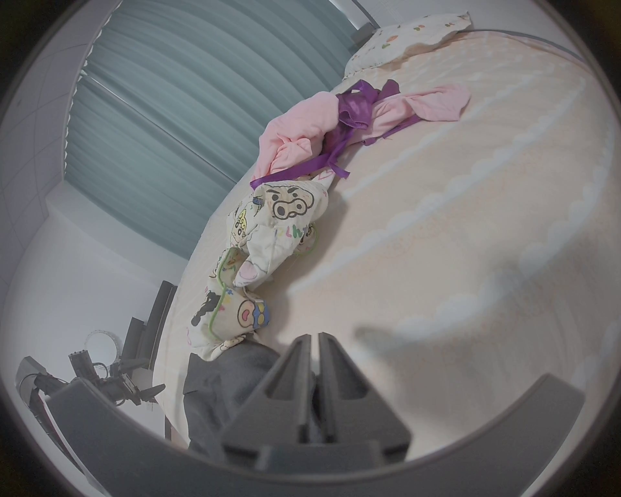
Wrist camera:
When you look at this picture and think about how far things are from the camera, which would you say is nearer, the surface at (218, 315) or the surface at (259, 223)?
The surface at (218, 315)
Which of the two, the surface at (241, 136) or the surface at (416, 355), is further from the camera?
The surface at (241, 136)
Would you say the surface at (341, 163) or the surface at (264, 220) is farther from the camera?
The surface at (341, 163)
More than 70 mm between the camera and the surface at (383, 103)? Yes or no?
Yes
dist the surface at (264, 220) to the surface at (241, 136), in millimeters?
1504 mm
